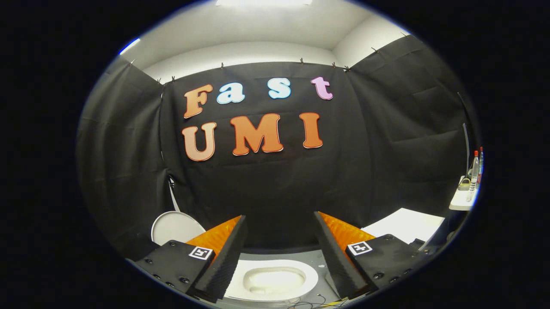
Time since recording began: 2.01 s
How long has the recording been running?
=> It has been running for 2.01 s.
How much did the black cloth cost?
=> I can't tell the cloth's price from the photo.
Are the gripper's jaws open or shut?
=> Open
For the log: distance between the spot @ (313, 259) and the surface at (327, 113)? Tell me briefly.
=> ~151.4 centimeters
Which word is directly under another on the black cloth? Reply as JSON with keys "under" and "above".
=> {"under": "UMI", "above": "Fast"}
